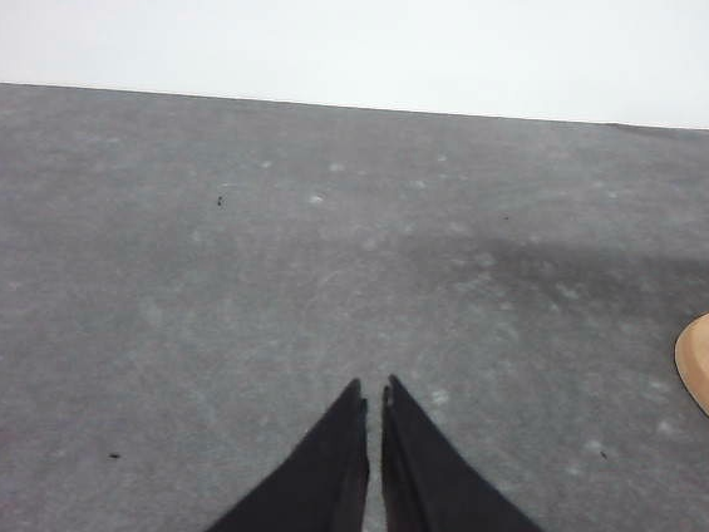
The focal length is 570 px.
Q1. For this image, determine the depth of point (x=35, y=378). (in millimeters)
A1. 289 mm

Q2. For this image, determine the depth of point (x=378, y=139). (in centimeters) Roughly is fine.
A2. 63 cm

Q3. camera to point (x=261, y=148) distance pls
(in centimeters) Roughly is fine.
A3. 58 cm

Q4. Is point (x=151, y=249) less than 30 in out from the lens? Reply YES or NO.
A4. YES

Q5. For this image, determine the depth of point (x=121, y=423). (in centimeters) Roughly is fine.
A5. 27 cm

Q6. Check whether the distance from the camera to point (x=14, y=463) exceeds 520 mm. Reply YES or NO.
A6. NO

